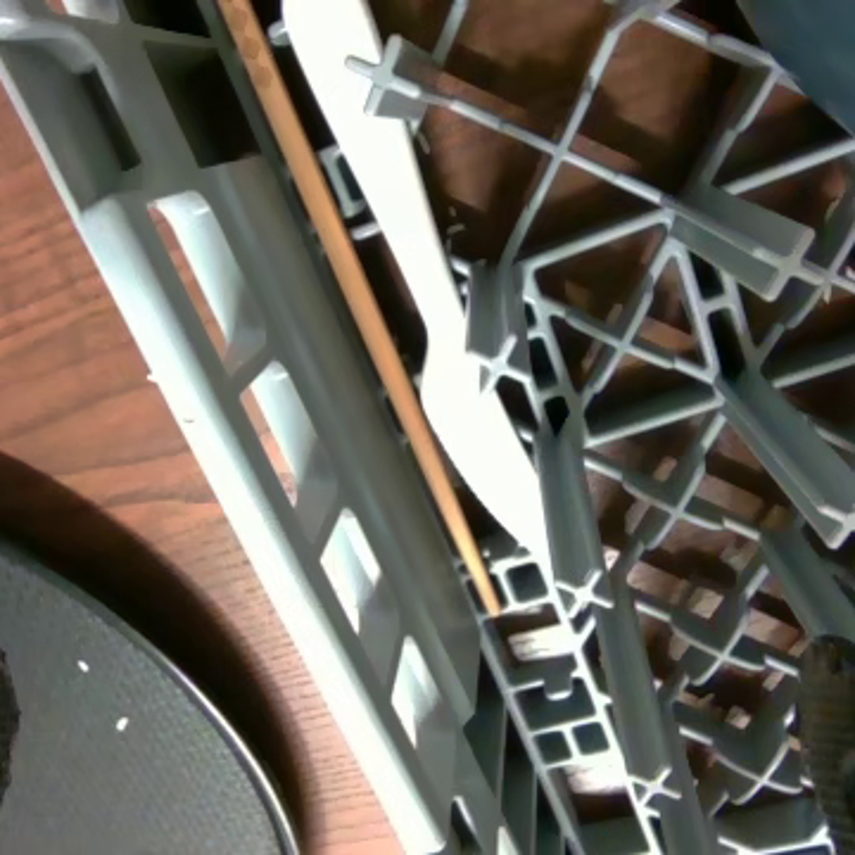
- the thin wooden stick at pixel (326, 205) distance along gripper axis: 13.7 cm
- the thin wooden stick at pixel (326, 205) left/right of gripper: left
